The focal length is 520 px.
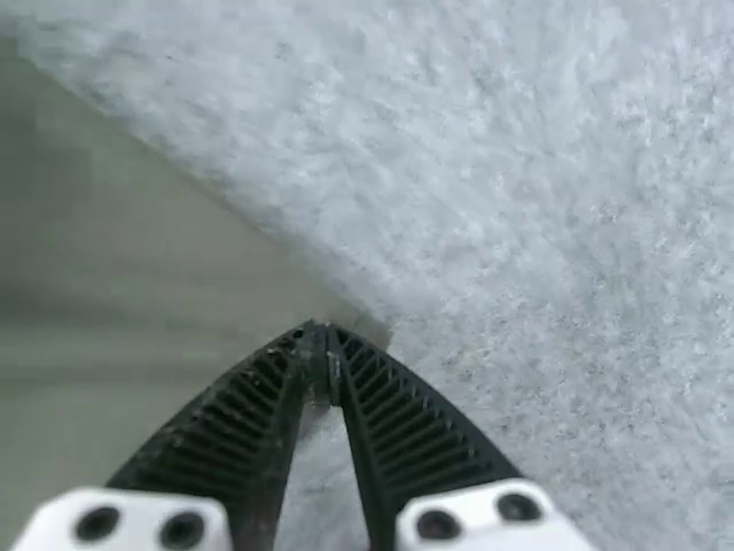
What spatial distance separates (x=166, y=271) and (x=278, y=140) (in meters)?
0.05

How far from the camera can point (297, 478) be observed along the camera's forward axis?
0.18 m

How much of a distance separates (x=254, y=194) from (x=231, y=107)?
2.5 centimetres

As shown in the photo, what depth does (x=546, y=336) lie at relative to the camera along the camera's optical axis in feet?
0.58

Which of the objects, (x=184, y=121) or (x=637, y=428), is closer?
(x=184, y=121)

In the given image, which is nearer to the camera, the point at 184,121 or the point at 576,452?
the point at 184,121

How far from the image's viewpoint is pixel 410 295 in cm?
16.7

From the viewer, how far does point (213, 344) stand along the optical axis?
0.16 meters

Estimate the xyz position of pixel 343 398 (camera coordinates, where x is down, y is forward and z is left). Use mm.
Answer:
(28, 115, 4)

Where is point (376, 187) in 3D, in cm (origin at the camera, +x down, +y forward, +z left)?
(-2.5, 15.9, -0.5)

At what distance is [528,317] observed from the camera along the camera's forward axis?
0.17 metres

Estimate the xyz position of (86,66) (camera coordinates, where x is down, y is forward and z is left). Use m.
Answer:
(-0.056, 0.143, 0.075)

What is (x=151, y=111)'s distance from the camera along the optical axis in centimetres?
14.7

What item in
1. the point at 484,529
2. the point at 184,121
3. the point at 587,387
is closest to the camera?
the point at 484,529

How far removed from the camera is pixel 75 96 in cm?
14.2

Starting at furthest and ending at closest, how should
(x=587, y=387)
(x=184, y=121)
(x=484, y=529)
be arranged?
(x=587, y=387) → (x=184, y=121) → (x=484, y=529)

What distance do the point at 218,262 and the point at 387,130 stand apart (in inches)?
2.50

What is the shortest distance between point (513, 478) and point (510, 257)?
0.10 metres

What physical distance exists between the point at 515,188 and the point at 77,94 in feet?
0.43

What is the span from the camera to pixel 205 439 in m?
0.09

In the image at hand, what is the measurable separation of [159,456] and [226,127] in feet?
0.32

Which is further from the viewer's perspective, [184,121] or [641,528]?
[641,528]

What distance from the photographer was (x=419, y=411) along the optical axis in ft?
0.34
